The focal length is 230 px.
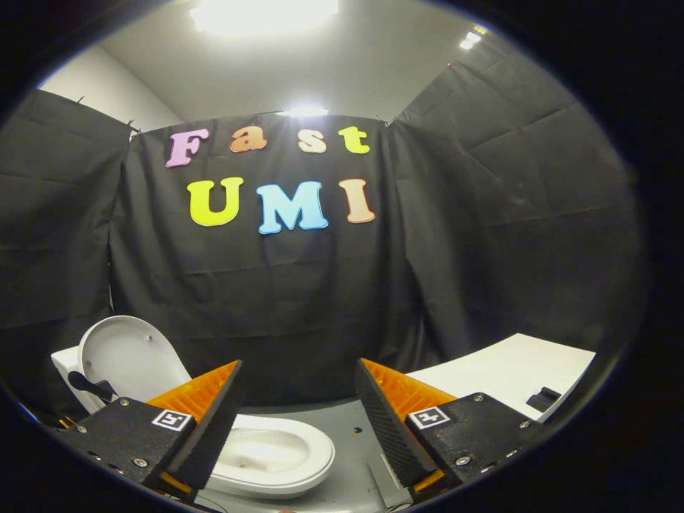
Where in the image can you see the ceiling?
[341, 64]

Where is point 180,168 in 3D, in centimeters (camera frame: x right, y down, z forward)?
(-95.1, -64.2, 107.9)

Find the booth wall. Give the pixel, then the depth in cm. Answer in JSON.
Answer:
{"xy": [285, 299], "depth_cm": 106.0}

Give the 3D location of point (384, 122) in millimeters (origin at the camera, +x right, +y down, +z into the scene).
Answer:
(374, -1188, 1514)

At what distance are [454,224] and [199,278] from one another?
48.22 inches

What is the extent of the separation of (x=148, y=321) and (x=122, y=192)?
0.911 metres

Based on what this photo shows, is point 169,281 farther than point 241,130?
No

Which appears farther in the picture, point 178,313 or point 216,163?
point 216,163

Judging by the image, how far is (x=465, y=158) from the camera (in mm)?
832

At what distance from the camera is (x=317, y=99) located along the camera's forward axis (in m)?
2.486

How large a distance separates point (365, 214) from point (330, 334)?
2.435 ft

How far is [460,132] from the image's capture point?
2.699 feet

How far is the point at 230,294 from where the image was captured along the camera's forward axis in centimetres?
101.0

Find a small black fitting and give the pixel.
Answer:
[92,387]

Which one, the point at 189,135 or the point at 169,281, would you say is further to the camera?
the point at 189,135

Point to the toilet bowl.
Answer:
(277, 456)

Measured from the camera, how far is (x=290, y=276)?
1.086m

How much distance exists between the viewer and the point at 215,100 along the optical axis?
212.9cm

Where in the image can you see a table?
[505, 370]

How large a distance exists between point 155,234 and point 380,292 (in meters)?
1.259

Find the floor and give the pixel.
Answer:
(352, 456)

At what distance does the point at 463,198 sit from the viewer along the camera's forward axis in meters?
0.879

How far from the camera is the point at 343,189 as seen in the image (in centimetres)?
126.6
